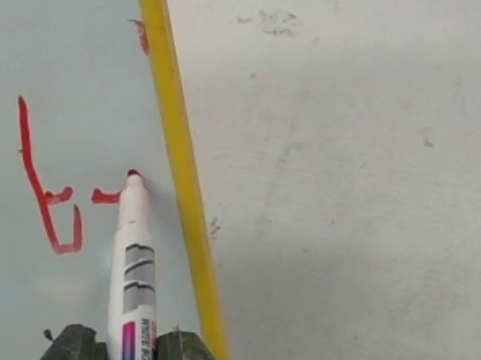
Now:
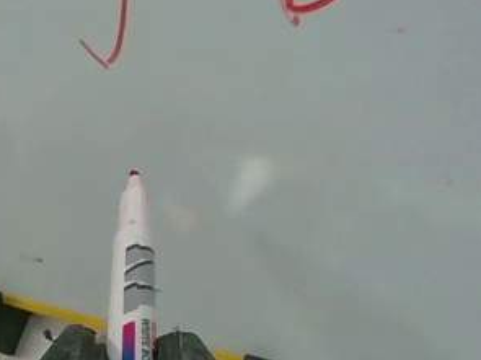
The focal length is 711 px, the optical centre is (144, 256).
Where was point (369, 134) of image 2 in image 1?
out of view
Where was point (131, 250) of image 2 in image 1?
moved
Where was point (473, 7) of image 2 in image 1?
[19, 244]
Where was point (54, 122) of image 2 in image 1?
out of view
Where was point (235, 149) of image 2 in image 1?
out of view
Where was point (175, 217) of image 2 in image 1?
out of view
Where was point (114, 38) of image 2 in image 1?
out of view
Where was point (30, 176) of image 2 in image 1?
out of view
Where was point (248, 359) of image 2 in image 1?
out of view
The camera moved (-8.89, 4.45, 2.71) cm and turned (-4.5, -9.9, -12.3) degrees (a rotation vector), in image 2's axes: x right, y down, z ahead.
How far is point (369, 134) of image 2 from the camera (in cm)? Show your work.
Same point in image 1: out of view, so can't triangulate
Depth ≈ 22.7 cm
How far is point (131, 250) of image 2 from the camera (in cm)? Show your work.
Same point in image 1: it moved, so can't triangulate
Depth ≈ 16.4 cm
